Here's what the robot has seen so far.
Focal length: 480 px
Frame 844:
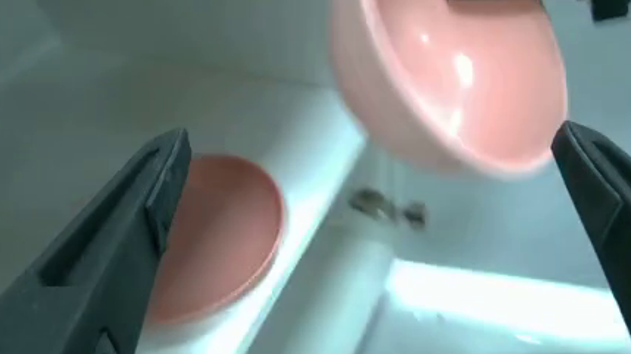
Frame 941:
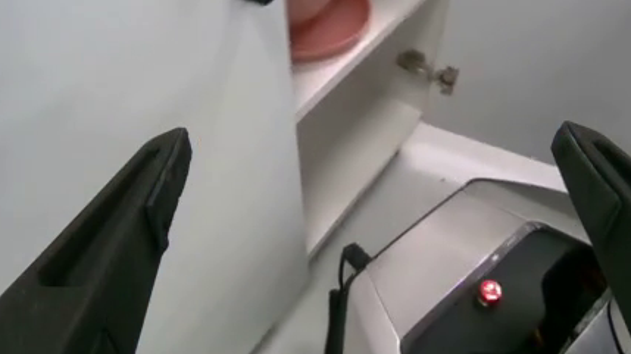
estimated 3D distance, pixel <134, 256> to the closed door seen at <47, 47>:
5.9 inches
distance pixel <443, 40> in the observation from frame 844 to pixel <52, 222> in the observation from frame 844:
15.1 inches
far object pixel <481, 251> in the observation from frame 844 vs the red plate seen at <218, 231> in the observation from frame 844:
pixel <481, 251> in the observation from frame 844
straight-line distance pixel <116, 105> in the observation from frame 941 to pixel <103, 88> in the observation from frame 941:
0.5 inches
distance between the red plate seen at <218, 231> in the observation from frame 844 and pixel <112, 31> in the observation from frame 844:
14.0 inches
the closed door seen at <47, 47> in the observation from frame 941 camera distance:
8.1 inches
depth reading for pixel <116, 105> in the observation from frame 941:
9.8 inches
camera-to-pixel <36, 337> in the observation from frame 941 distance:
2.8 inches
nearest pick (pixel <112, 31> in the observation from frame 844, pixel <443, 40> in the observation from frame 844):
pixel <443, 40> in the observation from frame 844
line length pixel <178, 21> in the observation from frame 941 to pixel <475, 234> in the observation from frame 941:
17.5 inches
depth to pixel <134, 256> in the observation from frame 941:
3.8 inches
